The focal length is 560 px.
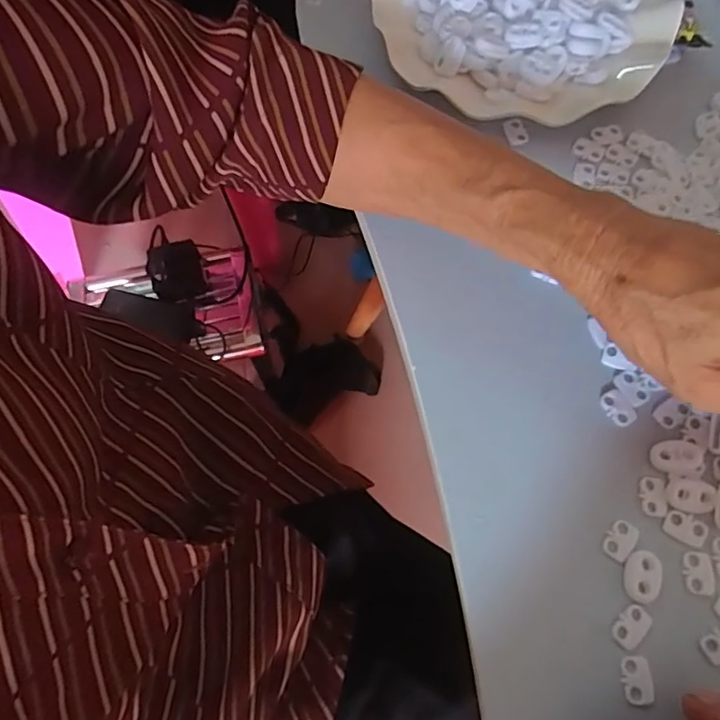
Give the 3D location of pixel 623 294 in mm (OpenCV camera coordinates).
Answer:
(104, -26, 220)

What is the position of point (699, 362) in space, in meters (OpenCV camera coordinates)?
(0.130, 0.001, 0.213)

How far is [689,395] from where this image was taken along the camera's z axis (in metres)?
0.22

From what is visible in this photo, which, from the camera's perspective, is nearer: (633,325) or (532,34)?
(633,325)

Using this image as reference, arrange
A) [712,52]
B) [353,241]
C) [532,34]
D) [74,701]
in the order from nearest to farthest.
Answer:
[74,701] → [532,34] → [712,52] → [353,241]

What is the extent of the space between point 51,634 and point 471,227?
25.5 cm

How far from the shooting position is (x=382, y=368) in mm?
1015

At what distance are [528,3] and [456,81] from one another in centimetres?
6.5

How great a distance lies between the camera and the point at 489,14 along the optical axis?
338 mm

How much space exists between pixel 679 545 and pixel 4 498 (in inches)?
11.18

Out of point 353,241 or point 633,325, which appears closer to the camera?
point 633,325

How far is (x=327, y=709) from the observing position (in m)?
0.35

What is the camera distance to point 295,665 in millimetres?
359

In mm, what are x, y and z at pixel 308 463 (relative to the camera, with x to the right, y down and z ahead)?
(-38, 78, 420)

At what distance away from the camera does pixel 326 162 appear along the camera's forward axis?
0.27 meters

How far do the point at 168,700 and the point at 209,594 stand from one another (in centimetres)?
6.1

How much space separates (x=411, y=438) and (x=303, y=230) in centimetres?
50.7

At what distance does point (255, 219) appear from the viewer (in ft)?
3.44

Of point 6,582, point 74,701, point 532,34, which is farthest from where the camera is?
point 532,34

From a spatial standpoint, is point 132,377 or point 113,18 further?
point 132,377

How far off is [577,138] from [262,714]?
0.39 m

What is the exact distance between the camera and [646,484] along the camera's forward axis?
0.26 meters

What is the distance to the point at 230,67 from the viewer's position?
25.9 cm
